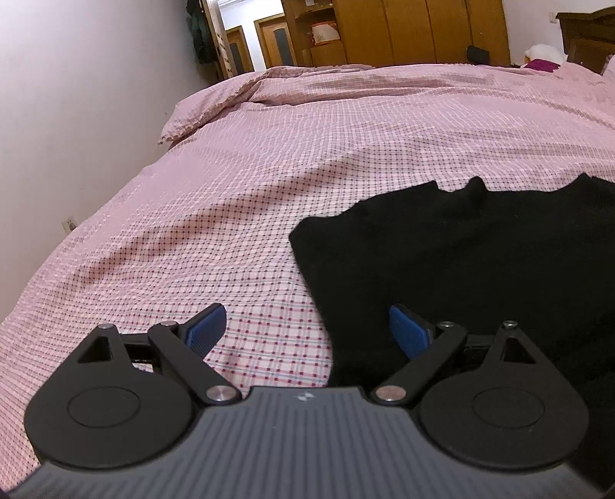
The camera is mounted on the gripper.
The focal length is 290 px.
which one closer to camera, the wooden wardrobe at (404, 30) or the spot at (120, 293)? spot at (120, 293)
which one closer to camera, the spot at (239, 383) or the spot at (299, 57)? spot at (239, 383)
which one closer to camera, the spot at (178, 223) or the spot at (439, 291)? spot at (439, 291)
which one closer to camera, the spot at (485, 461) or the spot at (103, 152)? spot at (485, 461)
